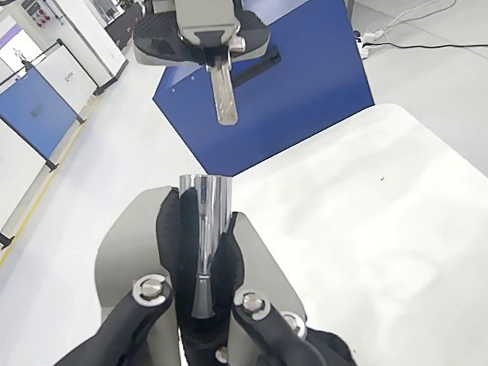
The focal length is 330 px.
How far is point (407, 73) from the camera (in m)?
1.637
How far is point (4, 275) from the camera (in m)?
2.800
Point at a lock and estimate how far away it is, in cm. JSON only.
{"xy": [209, 237], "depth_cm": 11.1}
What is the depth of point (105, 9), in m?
5.973
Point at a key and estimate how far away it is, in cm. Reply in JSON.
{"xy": [223, 92], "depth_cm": 12.9}
